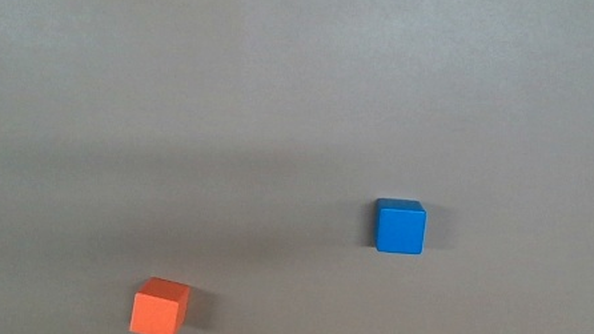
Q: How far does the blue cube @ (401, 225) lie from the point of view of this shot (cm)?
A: 54.9
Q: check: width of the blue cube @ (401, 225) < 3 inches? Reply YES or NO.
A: YES.
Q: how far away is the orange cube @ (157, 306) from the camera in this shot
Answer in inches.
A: 22.6
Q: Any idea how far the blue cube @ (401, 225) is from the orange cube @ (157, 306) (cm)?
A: 28.5
